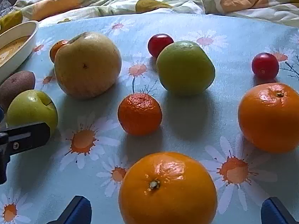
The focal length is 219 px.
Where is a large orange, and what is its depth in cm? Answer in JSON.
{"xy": [167, 199], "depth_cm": 10.5}
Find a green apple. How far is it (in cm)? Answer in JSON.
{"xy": [32, 112], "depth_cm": 16.0}
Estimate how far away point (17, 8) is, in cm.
79.1
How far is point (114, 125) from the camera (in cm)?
19.6
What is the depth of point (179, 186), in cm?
10.9
